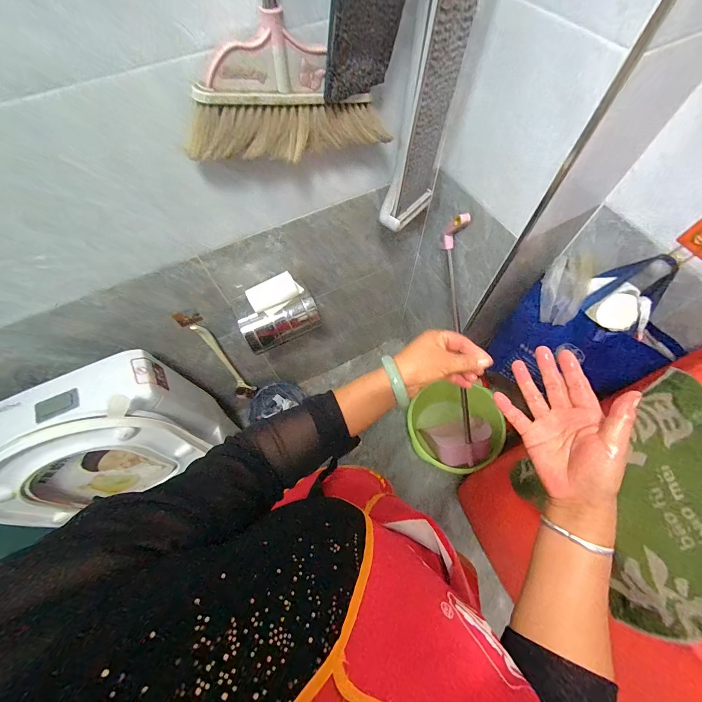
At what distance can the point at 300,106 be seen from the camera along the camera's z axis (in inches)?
19.06

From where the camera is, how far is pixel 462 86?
0.610 metres

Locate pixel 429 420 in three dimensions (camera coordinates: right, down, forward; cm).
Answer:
(34.4, 30.5, 136.3)

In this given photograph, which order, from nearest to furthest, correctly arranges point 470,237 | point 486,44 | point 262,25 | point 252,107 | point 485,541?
point 262,25
point 252,107
point 486,44
point 470,237
point 485,541

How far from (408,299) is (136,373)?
90.7 centimetres

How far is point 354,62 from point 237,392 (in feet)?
3.135

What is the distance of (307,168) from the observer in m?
0.617

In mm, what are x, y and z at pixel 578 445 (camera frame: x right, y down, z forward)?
(225, 93, 309)

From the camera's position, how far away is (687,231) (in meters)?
0.587

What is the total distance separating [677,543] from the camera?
41.5cm

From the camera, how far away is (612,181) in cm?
65.1

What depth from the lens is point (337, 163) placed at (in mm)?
629

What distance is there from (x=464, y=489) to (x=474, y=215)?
94.7 cm

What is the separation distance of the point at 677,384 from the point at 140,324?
1.045 m

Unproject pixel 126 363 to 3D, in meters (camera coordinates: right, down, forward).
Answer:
(-0.497, 0.027, 0.692)

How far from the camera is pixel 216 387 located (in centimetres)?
102.8

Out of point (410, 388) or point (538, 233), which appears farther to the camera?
point (538, 233)

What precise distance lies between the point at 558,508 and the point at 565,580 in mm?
61

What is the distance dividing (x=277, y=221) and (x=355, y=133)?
0.770 ft

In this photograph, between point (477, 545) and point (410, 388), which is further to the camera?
point (477, 545)

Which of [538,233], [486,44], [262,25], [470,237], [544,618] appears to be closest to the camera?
[544,618]

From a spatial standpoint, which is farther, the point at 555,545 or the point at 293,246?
the point at 293,246

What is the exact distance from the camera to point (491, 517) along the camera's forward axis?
109.2 cm
